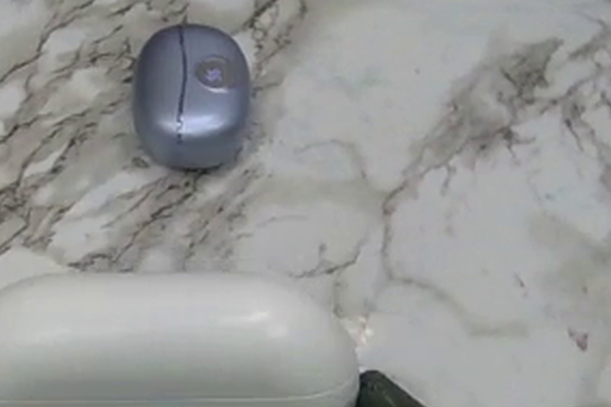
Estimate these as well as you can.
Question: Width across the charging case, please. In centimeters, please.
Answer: 4.6

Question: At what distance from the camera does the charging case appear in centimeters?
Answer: 32.3

